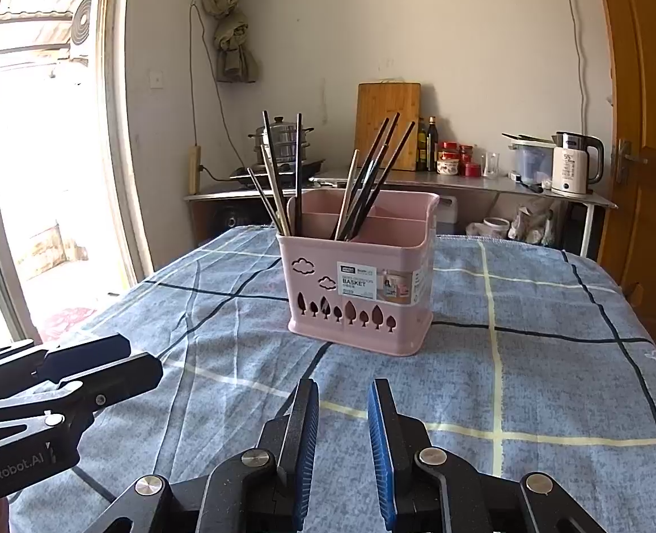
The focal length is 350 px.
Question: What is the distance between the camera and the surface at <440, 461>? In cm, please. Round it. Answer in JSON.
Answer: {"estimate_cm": 7}

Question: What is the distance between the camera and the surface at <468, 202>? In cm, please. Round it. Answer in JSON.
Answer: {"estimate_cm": 158}

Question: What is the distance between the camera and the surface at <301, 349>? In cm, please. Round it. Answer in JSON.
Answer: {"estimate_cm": 34}

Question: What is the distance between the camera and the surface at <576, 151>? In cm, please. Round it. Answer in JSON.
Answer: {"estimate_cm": 97}

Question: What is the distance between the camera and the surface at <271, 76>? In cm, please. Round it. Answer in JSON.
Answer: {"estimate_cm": 171}

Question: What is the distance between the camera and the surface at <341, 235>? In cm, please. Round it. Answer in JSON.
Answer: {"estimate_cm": 33}

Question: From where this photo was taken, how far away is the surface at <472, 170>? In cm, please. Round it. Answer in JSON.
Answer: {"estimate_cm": 144}

